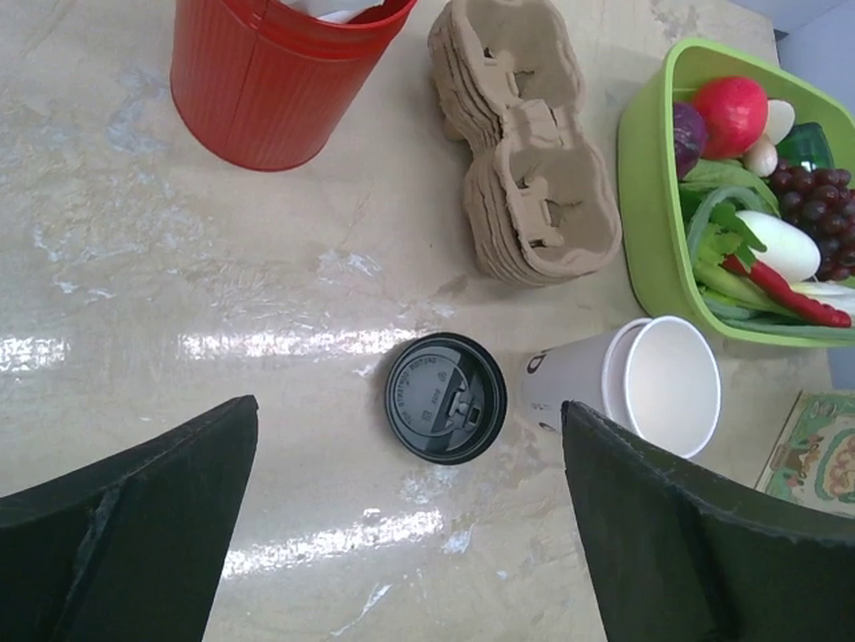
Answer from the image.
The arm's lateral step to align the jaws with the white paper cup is 5.9 inches right.
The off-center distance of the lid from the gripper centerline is 0.7 inches right.
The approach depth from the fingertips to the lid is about 5.3 inches.
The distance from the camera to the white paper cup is 13.6 inches.
